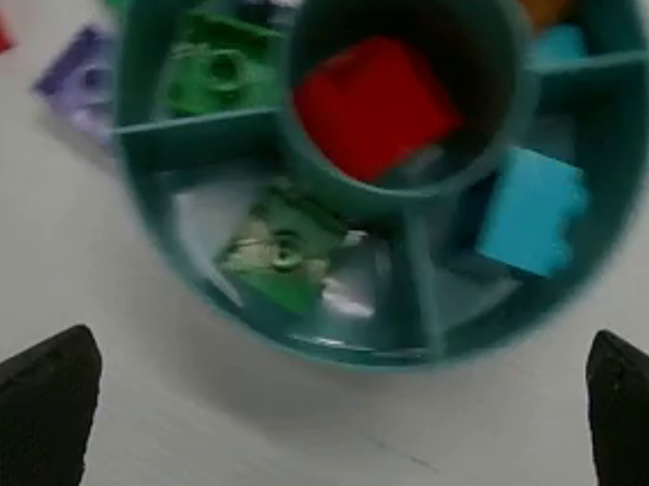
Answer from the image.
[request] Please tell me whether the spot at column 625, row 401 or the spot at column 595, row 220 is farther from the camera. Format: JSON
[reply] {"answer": "spot at column 595, row 220"}
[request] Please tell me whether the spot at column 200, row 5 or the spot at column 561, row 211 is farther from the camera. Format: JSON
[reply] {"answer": "spot at column 200, row 5"}
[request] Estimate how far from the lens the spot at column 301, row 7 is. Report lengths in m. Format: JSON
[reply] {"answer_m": 0.210}
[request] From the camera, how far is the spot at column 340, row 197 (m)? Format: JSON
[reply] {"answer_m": 0.231}
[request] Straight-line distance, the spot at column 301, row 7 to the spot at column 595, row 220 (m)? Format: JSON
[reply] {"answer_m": 0.104}
